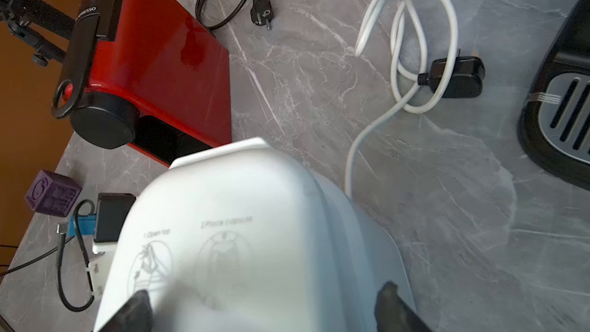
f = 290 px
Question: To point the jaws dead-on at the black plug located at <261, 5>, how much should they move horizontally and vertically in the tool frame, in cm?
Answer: left: 1.0 cm and up: 5.8 cm

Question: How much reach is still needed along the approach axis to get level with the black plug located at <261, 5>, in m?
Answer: 0.442 m

